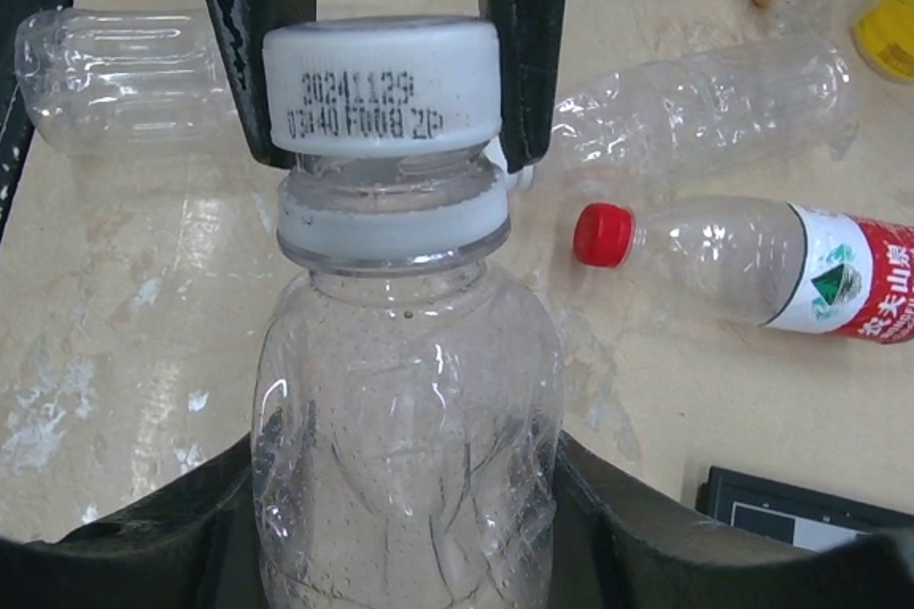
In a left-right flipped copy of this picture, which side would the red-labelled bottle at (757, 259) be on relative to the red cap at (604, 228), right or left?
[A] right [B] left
[B]
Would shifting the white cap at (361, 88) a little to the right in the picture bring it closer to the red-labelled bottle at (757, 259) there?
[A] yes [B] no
[A]
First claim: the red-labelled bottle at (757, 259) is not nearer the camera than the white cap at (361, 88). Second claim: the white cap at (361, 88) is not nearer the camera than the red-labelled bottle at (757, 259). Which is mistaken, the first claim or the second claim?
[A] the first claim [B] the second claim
[B]
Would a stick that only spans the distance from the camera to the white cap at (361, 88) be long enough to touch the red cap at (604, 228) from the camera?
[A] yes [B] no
[B]
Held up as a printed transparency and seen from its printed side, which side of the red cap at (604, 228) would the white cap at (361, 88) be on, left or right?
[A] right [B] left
[B]
